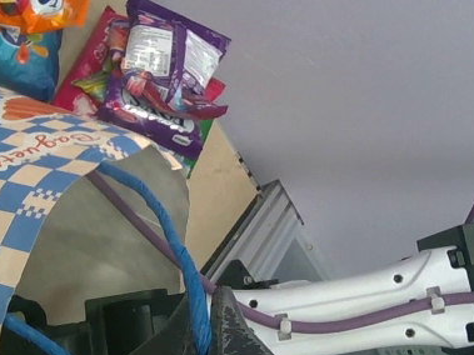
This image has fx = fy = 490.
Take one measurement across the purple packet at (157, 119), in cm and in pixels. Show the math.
True span ~ 12.7 cm
Edges: (104, 95), (202, 139)
Apparent span = sqrt((202 - 104)**2 + (139 - 95)**2) = 107 px
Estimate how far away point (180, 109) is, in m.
0.533
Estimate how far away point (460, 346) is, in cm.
30.6
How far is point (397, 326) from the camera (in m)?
0.309
